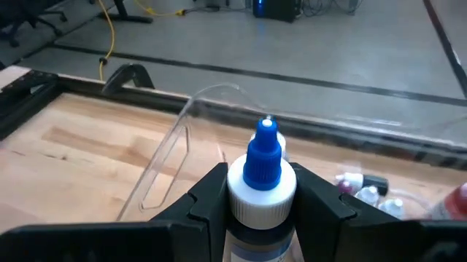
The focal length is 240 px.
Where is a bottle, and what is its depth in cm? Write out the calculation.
Location: (261, 178)
Edges: (228, 189), (294, 192)
Size in the image = √((294 − 228)² + (192 − 189)²) = 66 px
Real size ≈ 2.3 cm
Distance = focal length × real size ÷ size in the image = 240 × 2.3 ÷ 66 = 8.4 cm
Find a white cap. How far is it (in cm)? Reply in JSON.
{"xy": [391, 206], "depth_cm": 19.4}
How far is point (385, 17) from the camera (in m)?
2.51
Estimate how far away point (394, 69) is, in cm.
188.3
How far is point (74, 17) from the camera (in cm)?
296.6
